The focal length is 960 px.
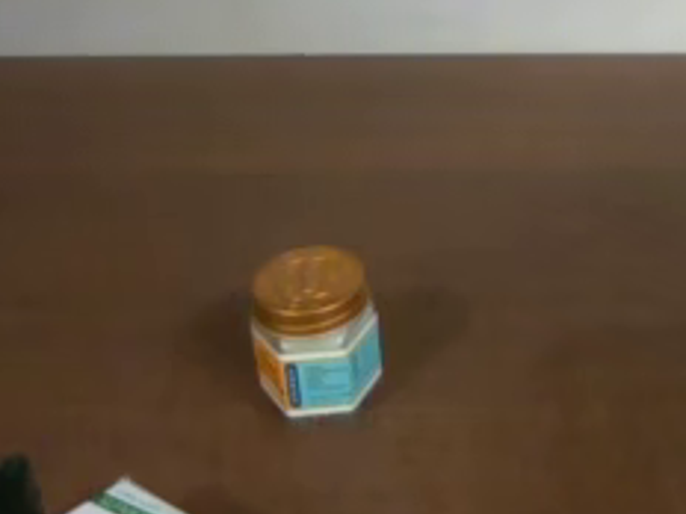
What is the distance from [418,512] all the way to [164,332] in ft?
0.47

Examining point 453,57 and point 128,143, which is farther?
point 453,57

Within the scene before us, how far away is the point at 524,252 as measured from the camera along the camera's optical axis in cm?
43.1

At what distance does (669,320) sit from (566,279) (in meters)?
0.05

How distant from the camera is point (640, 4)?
58.1 centimetres

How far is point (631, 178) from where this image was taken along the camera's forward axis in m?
0.47

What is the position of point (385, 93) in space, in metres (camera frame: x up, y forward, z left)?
(0.100, 0.582, -0.027)

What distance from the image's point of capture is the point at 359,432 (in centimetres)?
35.1

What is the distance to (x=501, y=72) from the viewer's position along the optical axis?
59.4 cm

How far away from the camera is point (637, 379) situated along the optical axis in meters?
0.36

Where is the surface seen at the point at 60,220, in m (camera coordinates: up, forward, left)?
(0.019, 0.490, 0.132)

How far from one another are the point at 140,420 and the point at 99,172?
0.636ft

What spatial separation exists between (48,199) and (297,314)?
0.733 ft

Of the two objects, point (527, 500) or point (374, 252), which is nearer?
point (527, 500)

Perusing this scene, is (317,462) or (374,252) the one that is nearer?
(317,462)

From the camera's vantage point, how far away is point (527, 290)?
408 millimetres

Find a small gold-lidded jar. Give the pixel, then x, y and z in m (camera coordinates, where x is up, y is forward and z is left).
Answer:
(314,329), at (-0.024, 0.335, 0.008)

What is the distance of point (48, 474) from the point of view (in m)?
0.35
